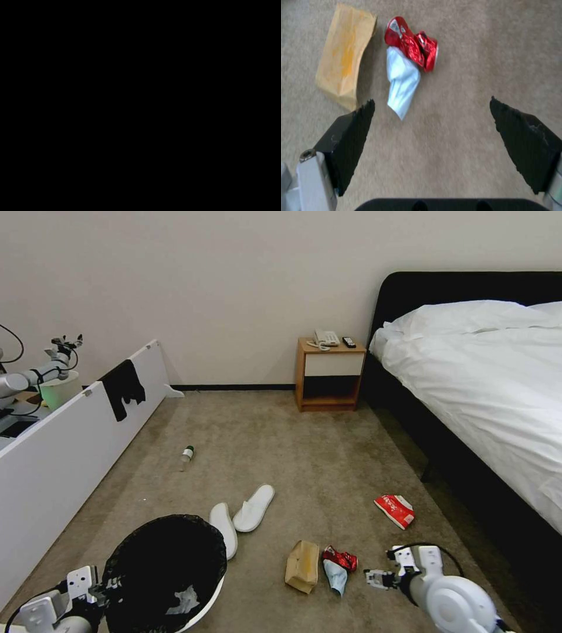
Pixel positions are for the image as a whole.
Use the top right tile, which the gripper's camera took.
1. Depth to the surface at (434, 187), please. A rough figure will do. Don't use digits.
three hundred two millimetres
2. how far is it the surface at (371, 170) to the red wrapper near (412, 44)
A rough figure will do. Don't use digits.
two hundred twenty-seven millimetres
3. Range to the red wrapper near (412, 44)? A rough figure will do. Don't use digits.
three hundred eight millimetres
4. How far is it from the surface at (434, 187) over to the surface at (484, 183)? A rough figure will do. Don't use digits.
one hundred five millimetres
5. What is the depth value of the surface at (411, 150)? A rough figure will do. Don't use digits.
three hundred sixteen millimetres
6. What's the depth to the surface at (410, 98)? A rough figure will do. Don't use digits.
three hundred thirteen millimetres
